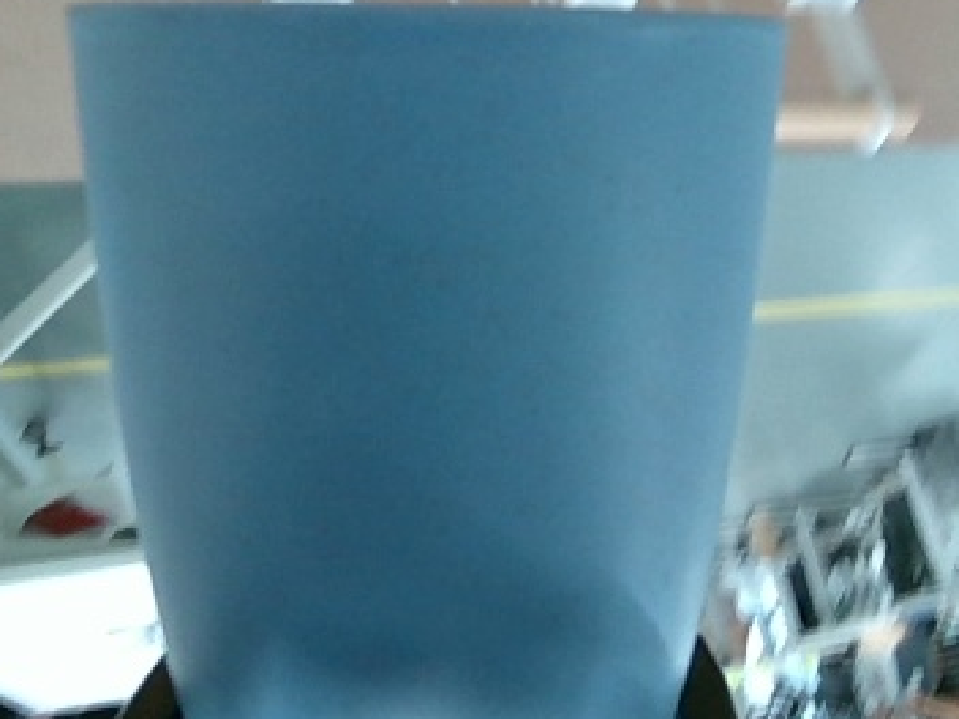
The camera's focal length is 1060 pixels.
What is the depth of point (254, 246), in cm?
8.9
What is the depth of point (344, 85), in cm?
8.2
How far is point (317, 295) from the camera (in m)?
0.089
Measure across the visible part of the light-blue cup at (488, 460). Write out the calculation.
Actual size ≈ 6.3 cm
Edge pixels: (129, 460), (726, 460)
Apparent size = 726 − 129 = 597 px
